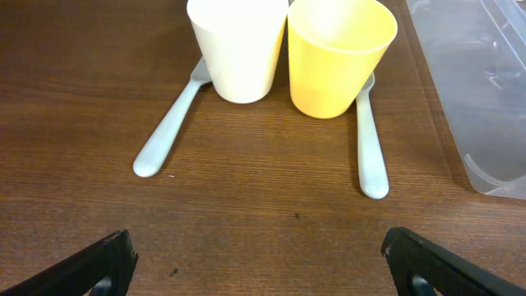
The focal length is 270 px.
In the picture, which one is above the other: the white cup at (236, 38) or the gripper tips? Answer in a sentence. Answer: The white cup at (236, 38) appears above the gripper tips in the picture.
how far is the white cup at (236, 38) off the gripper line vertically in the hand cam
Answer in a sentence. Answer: That's 0.060 m up, gripper frame.
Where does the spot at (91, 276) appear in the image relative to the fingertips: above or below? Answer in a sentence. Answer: In the image, the spot at (91, 276) is below the fingertips.
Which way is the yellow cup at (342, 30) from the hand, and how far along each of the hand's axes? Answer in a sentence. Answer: The fingertips need to go 0.066 m right, 0.064 m up and 0.174 m forward.
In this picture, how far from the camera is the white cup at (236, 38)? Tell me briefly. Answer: About 0.183 m from the camera.
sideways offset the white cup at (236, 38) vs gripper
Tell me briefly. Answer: 0.019 m left, approximately.
